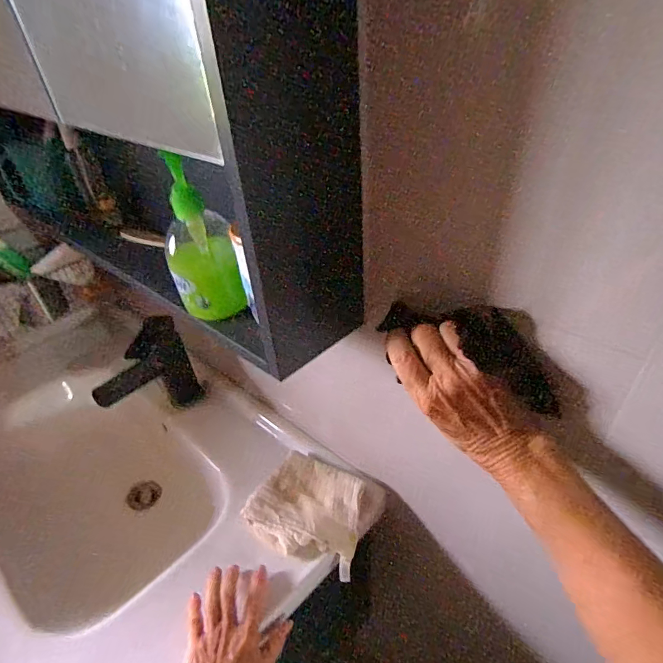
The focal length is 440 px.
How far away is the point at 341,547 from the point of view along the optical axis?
0.53m

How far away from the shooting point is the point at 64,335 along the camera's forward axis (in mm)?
875

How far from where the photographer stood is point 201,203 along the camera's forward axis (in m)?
0.41

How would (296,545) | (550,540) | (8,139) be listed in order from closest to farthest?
1. (550,540)
2. (296,545)
3. (8,139)

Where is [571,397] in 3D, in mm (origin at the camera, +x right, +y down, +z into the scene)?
(175, 50, 319)

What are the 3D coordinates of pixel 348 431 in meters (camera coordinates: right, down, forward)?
(0.027, 0.165, 0.702)

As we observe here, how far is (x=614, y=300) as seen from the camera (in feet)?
0.93

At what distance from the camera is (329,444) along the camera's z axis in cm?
71.3

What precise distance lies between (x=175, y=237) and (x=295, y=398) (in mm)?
407

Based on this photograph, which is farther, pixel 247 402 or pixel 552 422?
pixel 247 402

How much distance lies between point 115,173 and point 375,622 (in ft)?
2.39

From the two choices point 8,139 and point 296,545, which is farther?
point 8,139

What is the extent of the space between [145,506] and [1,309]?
0.43m

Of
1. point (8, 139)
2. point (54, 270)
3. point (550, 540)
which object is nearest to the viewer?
point (550, 540)

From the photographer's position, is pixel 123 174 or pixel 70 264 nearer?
pixel 123 174

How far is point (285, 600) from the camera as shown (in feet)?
1.61

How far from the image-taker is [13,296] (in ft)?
2.58

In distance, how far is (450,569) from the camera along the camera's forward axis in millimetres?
511

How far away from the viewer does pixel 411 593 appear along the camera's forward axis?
0.51 m

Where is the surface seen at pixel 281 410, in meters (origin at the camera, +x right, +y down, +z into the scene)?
(-0.089, 0.142, 0.766)

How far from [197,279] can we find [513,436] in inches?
12.34

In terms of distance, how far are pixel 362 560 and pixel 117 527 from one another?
19.82 inches
